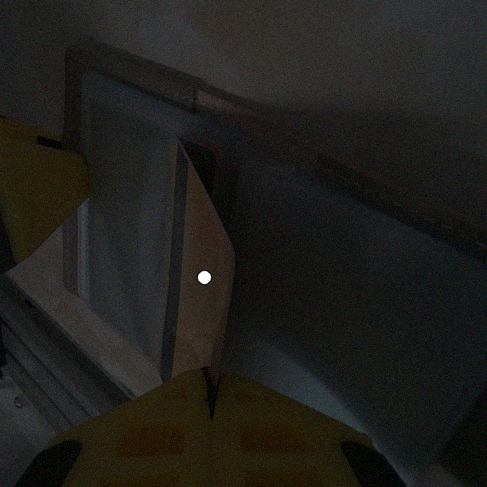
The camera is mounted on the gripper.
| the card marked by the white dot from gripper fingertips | 1.2 inches |
